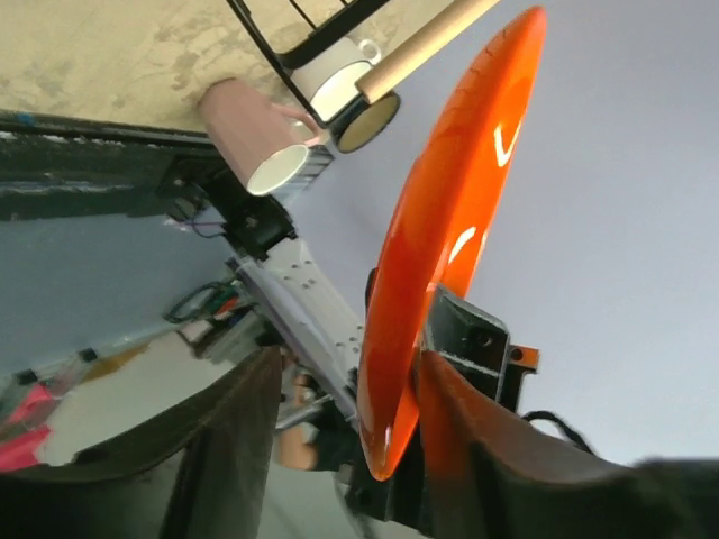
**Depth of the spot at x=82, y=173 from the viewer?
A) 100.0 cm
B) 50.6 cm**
B) 50.6 cm

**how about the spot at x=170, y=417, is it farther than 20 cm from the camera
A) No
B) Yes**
A) No

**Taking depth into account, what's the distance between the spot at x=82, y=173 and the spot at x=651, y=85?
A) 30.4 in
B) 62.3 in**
A) 30.4 in

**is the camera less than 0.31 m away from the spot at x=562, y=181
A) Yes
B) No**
B) No

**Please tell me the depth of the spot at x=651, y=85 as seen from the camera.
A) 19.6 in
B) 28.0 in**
B) 28.0 in

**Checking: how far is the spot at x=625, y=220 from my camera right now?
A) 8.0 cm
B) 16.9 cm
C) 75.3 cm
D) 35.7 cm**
C) 75.3 cm

